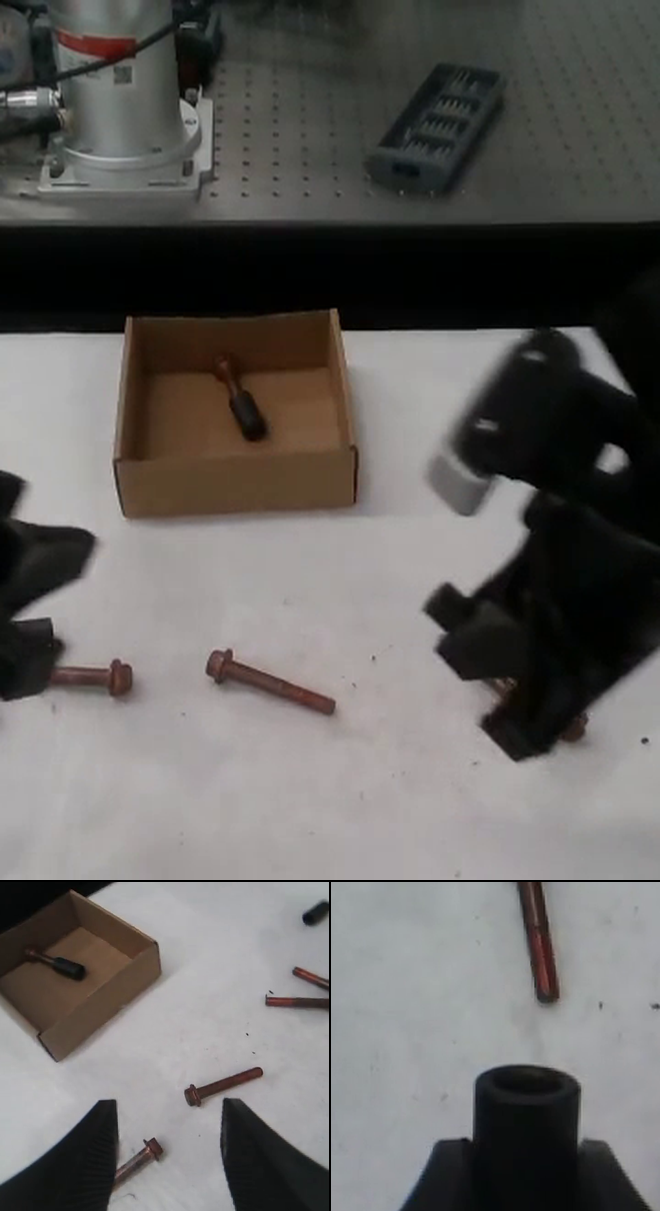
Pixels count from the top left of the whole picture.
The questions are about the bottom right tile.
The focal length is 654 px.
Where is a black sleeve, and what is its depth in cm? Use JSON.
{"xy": [527, 1135], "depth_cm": 10.6}
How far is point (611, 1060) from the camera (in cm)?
25.3
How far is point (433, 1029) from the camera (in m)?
0.256
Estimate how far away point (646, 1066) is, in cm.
25.2
